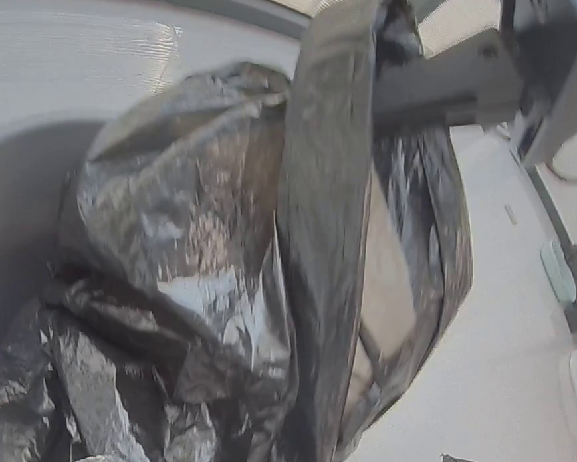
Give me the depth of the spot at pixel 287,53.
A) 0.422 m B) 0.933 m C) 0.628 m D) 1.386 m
B)
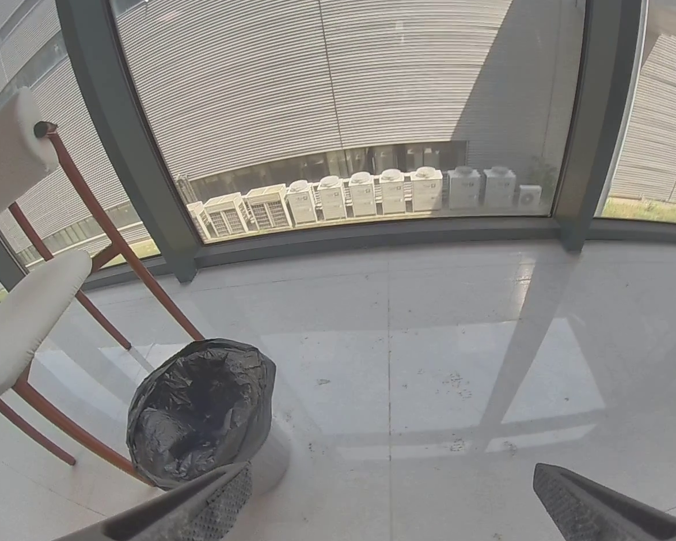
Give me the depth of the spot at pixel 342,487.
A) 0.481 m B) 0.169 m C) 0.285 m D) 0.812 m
A)
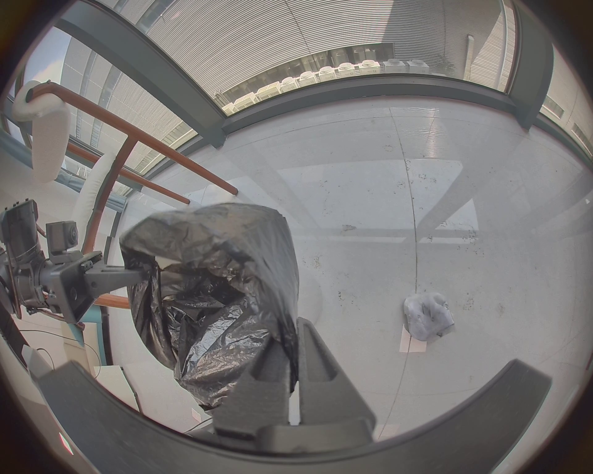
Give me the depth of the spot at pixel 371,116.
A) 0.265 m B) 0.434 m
B)
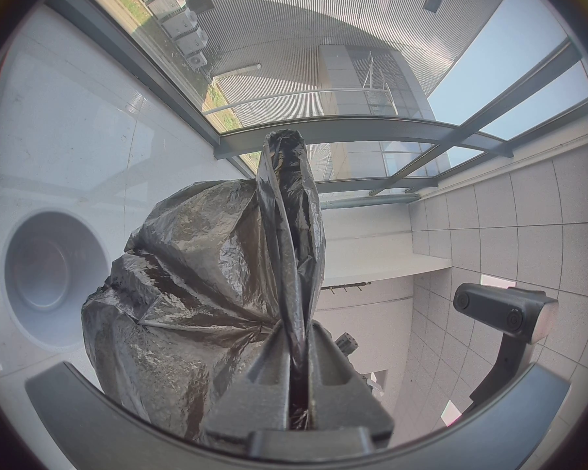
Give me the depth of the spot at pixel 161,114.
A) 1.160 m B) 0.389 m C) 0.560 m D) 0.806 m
C)
